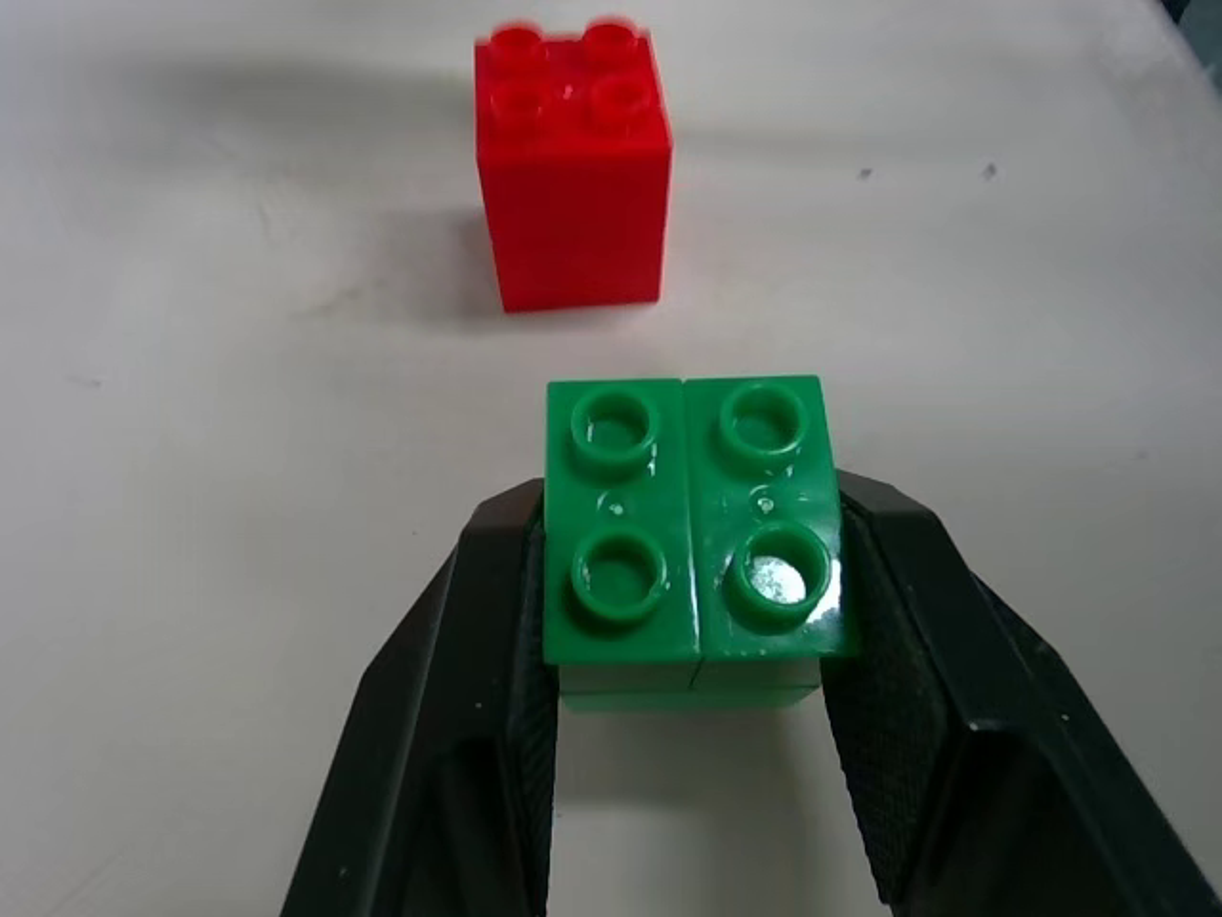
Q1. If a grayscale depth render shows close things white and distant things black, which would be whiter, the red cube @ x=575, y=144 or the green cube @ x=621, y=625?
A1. The green cube

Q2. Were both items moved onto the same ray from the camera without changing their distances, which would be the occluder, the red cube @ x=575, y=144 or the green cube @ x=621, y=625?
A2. The green cube

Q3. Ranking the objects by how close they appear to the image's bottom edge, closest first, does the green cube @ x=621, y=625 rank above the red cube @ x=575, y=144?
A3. Yes

